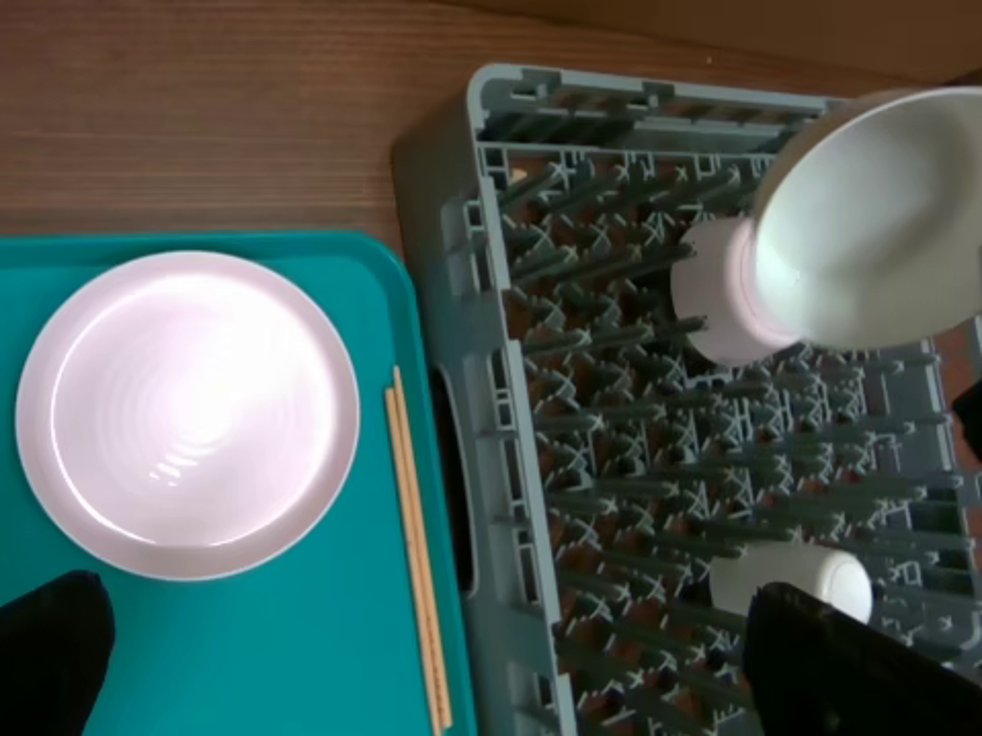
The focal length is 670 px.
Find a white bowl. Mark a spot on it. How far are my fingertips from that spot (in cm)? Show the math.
Where the fingertips would meet: at (423, 606), depth ~ 9.5 cm
White bowl: at (189, 419), depth ~ 39.1 cm
Forward = object depth - fingertip depth = 39.1 - 9.5 = 29.6 cm
Right of the fingertips ~ -14.1 cm
Down from the fingertips ~ -0.5 cm
Distance = sqrt(forward**2 + right**2 + down**2) = sqrt(29.6**2 + (-14.1)**2 + (-0.5)**2) = 32.8 cm
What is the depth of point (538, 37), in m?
0.540
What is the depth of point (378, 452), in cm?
44.0
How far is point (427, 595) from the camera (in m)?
0.438
